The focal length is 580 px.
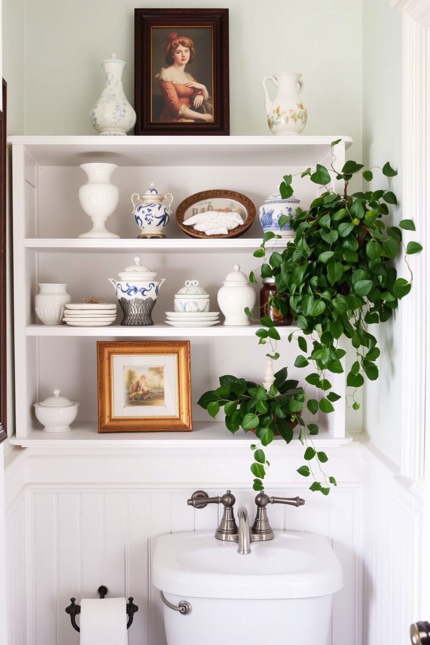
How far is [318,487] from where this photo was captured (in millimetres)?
1597

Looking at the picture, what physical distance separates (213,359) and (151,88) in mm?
908

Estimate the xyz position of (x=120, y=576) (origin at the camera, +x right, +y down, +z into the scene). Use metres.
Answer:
(-0.30, 0.81, 1.85)

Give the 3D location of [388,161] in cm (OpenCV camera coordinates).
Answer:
(48, -45, 160)

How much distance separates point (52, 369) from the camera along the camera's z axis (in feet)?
6.39

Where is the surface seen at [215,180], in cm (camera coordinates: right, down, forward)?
(0, -48, 195)

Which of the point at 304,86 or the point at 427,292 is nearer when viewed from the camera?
the point at 427,292

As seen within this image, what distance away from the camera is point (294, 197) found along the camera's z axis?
1877mm

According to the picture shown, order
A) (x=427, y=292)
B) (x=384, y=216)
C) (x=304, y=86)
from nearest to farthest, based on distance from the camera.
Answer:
1. (x=427, y=292)
2. (x=384, y=216)
3. (x=304, y=86)

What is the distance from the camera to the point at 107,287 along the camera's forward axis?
6.42 ft

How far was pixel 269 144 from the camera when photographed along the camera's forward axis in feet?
5.53

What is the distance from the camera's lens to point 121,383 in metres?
1.85

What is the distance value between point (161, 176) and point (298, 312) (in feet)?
2.40

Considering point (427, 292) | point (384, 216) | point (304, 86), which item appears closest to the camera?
point (427, 292)

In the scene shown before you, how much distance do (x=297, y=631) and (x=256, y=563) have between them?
210mm

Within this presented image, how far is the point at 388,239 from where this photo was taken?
1466mm

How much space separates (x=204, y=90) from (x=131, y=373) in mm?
941

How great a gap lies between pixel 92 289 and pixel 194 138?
2.02 feet

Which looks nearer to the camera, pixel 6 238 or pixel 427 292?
pixel 427 292

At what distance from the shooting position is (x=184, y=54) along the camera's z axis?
1.86m

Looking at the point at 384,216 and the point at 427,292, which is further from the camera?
the point at 384,216

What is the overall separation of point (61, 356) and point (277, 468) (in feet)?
2.63

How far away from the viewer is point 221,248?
5.84ft
